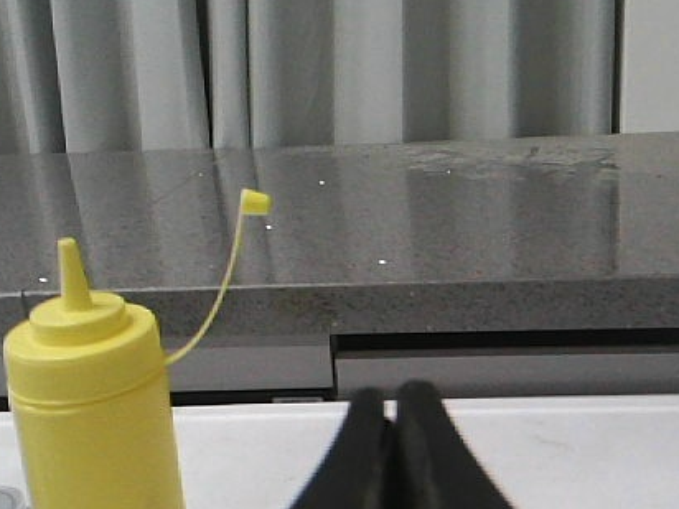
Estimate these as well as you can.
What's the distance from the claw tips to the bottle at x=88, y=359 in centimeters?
Close to 23.8 cm.
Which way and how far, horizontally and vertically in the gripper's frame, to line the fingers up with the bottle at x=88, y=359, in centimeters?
Go 12.4 cm left and 9.0 cm down.
